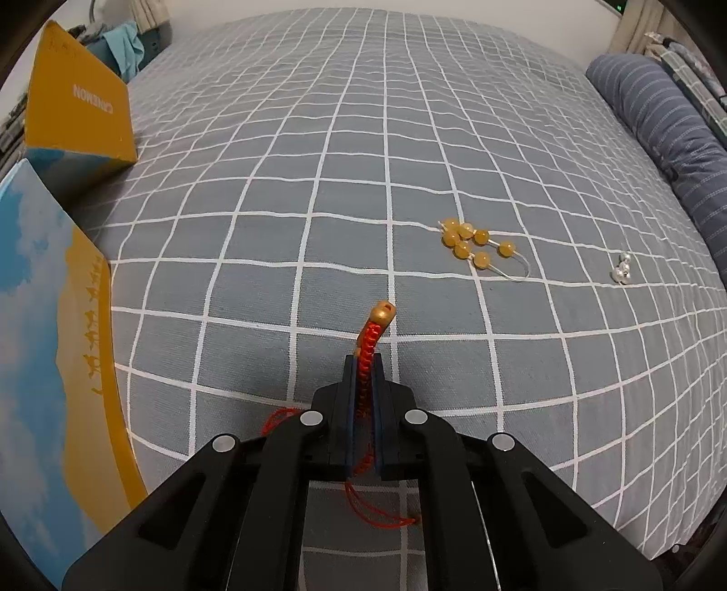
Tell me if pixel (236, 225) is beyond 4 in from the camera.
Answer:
yes
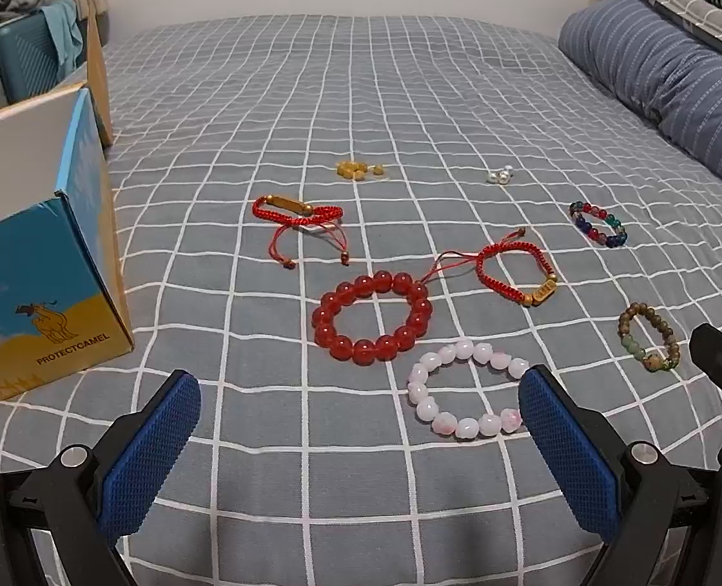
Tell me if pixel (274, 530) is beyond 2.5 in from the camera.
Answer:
yes
